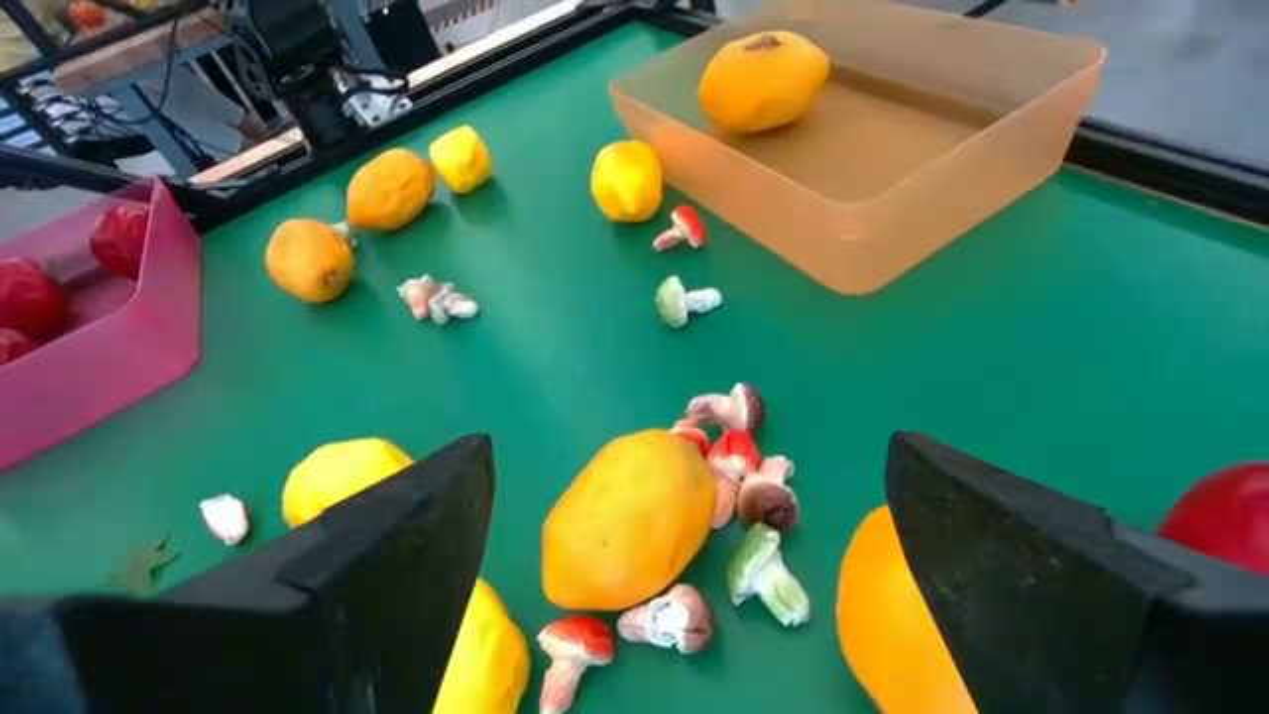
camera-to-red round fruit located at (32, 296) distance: 54.4 cm.
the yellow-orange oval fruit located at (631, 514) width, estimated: 5.3 cm.
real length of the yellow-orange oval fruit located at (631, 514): 7.7 cm.
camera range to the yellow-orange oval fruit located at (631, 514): 23.6 cm.
